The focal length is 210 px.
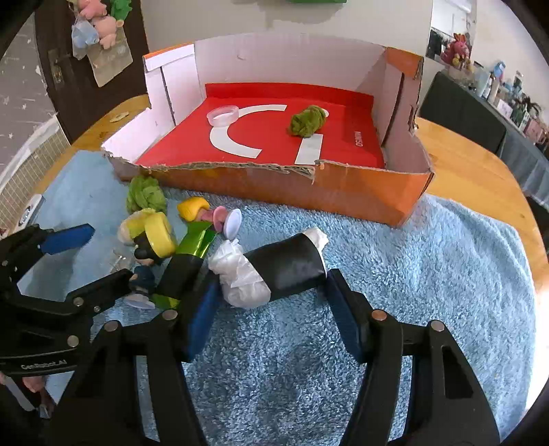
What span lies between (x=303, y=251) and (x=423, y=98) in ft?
4.397

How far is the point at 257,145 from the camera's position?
0.201 m

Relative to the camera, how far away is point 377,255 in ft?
0.413

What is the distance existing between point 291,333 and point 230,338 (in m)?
0.034

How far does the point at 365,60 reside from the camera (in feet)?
0.644

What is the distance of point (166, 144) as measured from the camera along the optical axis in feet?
0.710

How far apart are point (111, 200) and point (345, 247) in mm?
219

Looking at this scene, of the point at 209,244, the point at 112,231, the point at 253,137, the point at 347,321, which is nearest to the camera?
the point at 347,321

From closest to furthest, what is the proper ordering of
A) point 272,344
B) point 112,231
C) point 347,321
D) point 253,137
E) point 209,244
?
point 347,321
point 272,344
point 209,244
point 112,231
point 253,137

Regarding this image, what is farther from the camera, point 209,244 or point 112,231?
point 112,231

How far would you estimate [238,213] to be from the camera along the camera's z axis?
136 mm

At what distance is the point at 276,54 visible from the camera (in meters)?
0.226

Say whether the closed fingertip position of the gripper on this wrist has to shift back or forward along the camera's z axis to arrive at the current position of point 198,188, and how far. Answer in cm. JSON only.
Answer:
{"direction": "forward", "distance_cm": 2.9}

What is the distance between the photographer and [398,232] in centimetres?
13.5

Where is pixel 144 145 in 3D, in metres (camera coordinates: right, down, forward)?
(-0.154, -0.089, 0.210)

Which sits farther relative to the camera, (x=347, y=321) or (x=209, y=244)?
(x=209, y=244)

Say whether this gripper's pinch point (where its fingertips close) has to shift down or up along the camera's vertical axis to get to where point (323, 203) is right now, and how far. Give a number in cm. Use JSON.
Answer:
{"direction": "up", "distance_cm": 4.7}

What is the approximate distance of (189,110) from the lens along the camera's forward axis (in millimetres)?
272

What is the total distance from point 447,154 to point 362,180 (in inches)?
9.54

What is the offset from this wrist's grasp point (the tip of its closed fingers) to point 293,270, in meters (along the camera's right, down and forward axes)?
(0.010, -0.010, -0.023)

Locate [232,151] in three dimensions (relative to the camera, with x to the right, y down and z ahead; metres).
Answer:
(-0.039, -0.065, 0.195)

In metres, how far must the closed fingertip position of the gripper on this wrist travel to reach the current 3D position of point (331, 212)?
0.061

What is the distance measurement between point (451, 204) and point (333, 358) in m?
0.172

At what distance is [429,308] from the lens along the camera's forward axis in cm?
10.0

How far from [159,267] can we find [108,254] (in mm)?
58

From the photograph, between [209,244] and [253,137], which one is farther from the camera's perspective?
[253,137]

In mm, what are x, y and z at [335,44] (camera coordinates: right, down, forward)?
(80, -225, 195)
